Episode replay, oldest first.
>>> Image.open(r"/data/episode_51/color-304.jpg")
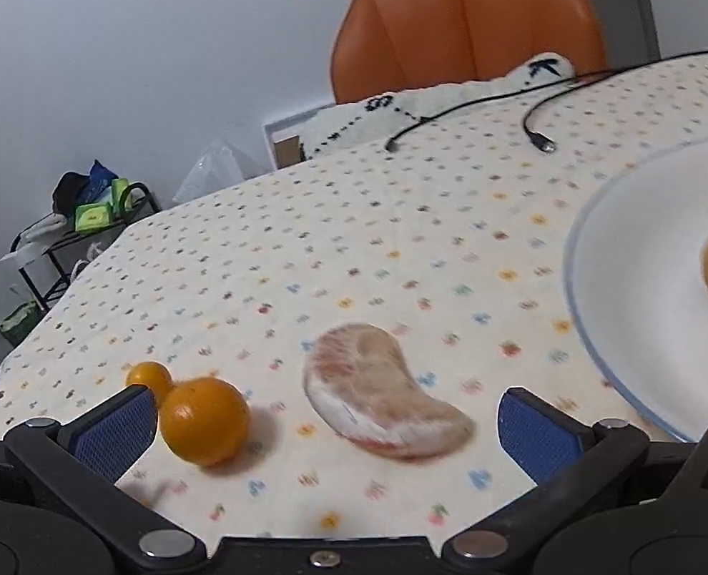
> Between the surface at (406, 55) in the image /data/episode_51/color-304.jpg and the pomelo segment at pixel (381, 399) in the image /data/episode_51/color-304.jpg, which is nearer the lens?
pomelo segment at pixel (381, 399) in the image /data/episode_51/color-304.jpg
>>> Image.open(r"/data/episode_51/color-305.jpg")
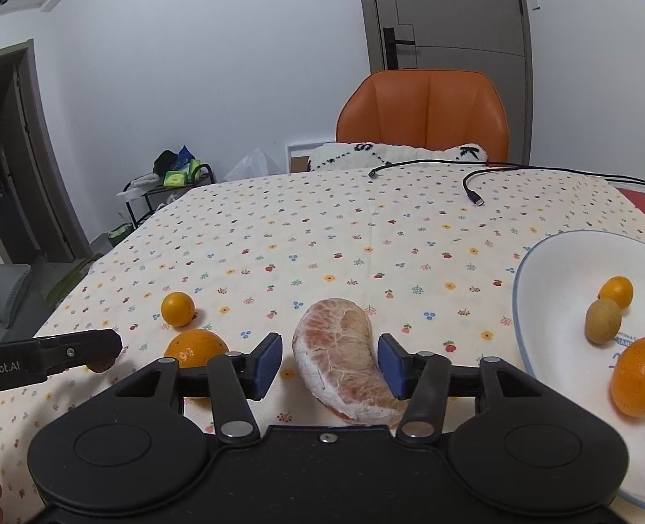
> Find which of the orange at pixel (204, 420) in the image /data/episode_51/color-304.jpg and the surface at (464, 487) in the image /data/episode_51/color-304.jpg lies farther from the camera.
orange at pixel (204, 420) in the image /data/episode_51/color-304.jpg
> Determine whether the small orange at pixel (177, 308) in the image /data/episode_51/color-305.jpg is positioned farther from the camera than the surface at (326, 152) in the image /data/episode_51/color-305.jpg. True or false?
false
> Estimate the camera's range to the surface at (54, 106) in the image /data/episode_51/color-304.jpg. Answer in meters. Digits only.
1.684
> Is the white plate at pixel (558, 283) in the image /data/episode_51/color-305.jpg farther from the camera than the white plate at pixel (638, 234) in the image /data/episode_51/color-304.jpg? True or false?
false
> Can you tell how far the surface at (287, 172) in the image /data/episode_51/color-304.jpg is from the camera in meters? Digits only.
0.518
